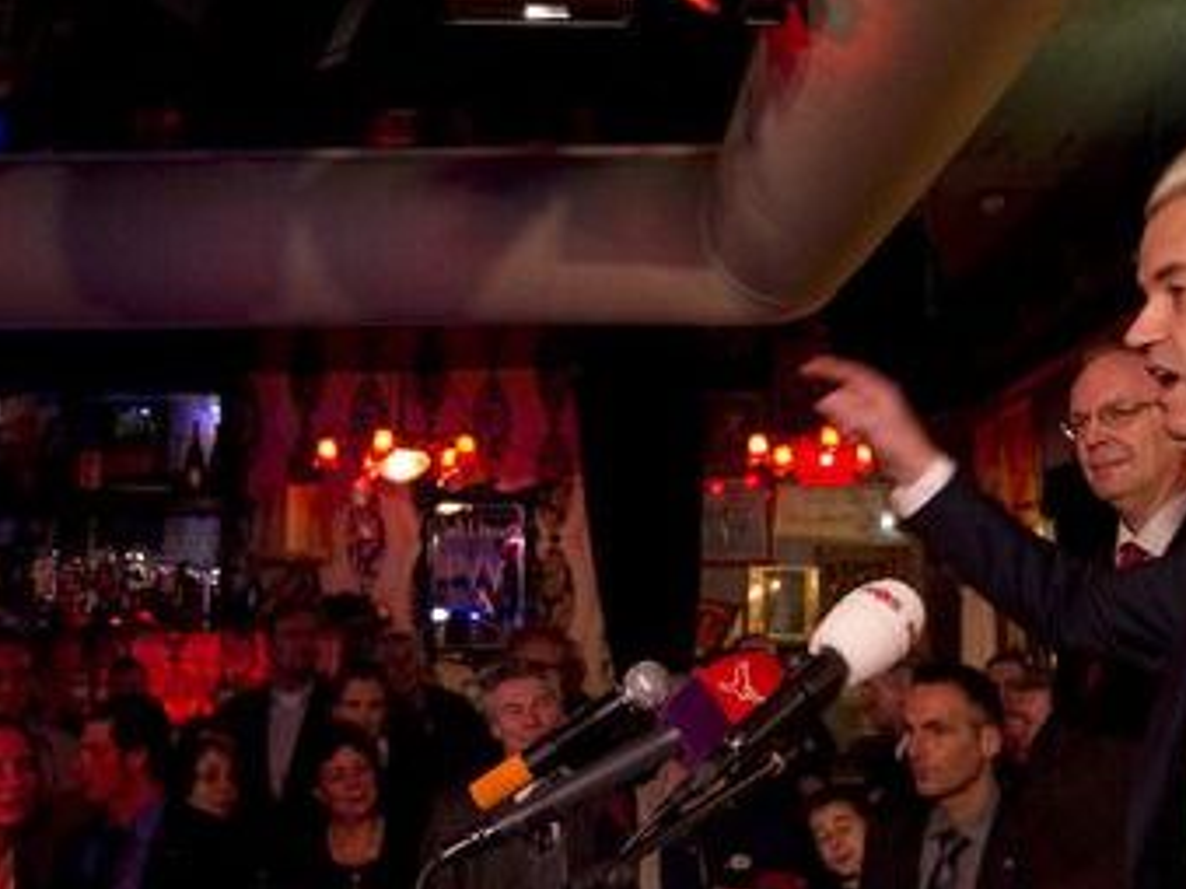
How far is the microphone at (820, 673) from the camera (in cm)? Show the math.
Edge pixels: (714, 754), (920, 593)
True size parallel to the image plane ≈ 28.3 cm
Apparent size = sqrt((920 - 714)^2 + (754 - 593)^2) = 261 px
Focal length ≈ 1330 px
Depth = focal length * true size / apparent size = 1330 * 28.3 / 261 = 144.2 cm
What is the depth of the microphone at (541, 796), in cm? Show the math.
Edge pixels: (432, 858), (680, 740)
True size parallel to the image plane ≈ 28.5 cm
Apparent size = sqrt((680 - 432)^2 + (858 - 740)^2) = 275 px
Depth = focal length * true size / apparent size = 1330 * 28.5 / 275 = 137.8 cm
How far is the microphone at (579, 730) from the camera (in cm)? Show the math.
Edge pixels: (471, 808), (668, 669)
True size parallel to the image plane ≈ 27.0 cm
Apparent size = sqrt((668 - 471)^2 + (808 - 669)^2) = 241 px
Depth = focal length * true size / apparent size = 1330 * 27.0 / 241 = 149.0 cm
